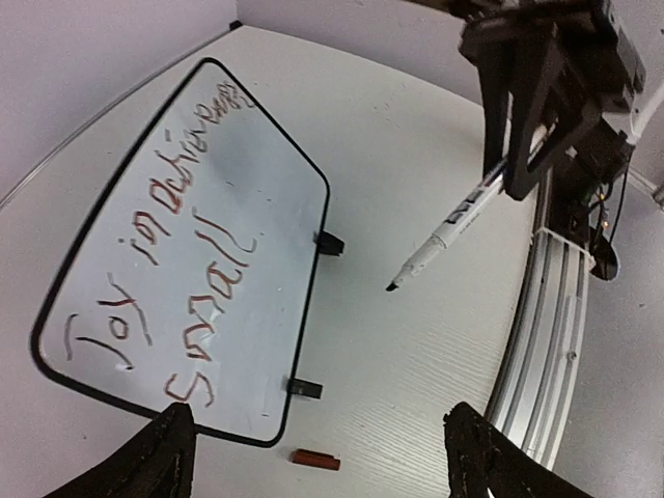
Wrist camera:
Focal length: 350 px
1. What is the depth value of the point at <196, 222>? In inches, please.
around 9.8 inches
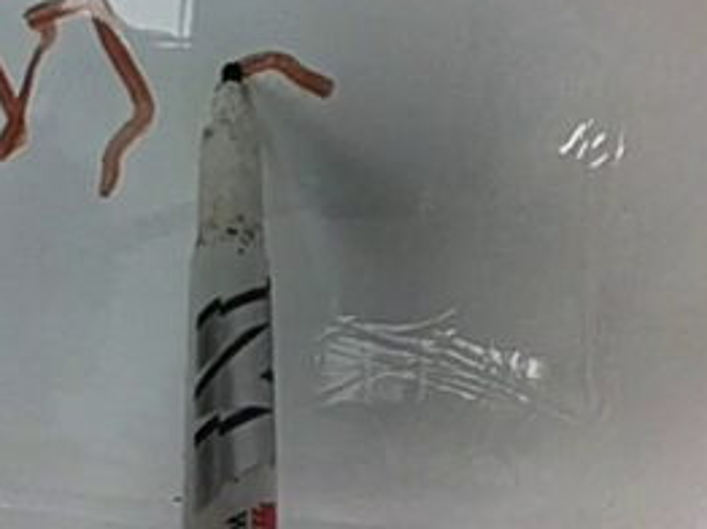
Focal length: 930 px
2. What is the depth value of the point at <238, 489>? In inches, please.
around 3.6 inches
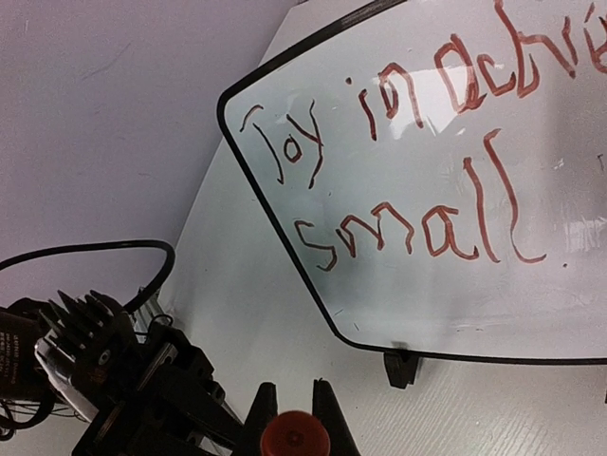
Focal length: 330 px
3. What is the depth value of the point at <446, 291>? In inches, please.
around 6.6 inches
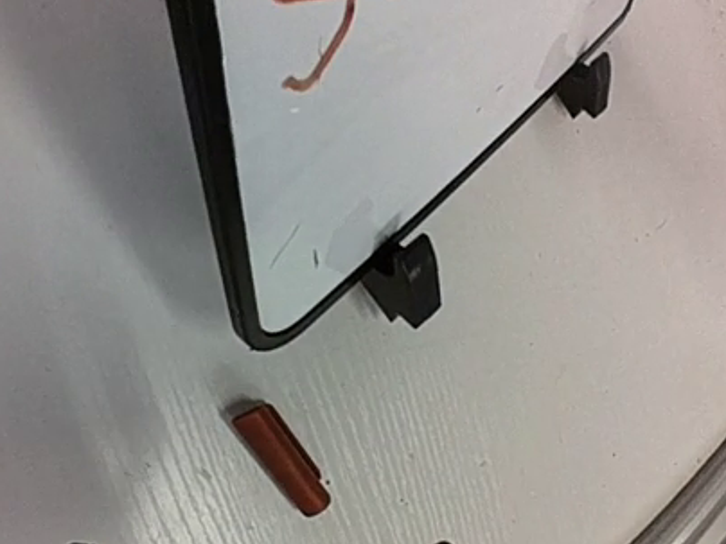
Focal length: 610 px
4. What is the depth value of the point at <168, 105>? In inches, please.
around 7.4 inches
